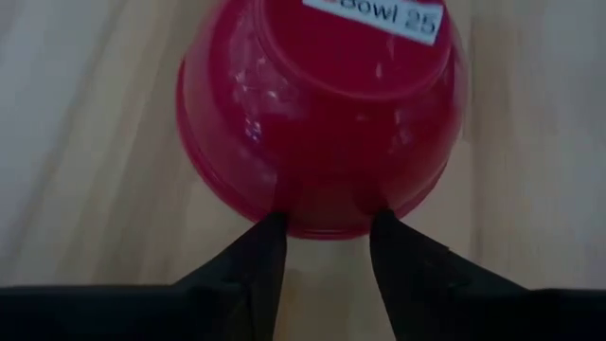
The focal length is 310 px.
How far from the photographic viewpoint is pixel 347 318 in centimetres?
10.7

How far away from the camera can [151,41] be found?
0.12 meters

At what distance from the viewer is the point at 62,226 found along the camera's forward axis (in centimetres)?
10.0

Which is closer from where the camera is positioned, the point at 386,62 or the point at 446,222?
the point at 386,62

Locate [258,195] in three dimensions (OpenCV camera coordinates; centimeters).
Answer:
(-1.6, 0.7, 10.1)

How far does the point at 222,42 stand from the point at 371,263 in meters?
0.09

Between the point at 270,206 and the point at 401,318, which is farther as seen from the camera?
the point at 270,206

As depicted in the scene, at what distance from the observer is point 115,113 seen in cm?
11.3

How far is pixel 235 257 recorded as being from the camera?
0.07 metres

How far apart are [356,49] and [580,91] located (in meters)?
0.14

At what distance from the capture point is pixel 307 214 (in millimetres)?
102

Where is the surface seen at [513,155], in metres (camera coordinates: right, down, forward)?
(0.093, -0.008, 0.135)

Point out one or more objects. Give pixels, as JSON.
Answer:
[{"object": "white label", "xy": [376, 14]}]

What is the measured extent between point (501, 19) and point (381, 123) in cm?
12.7

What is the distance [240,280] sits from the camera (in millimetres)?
61

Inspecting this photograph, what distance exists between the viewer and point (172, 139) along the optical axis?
113 millimetres

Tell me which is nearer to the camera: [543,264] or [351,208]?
[351,208]
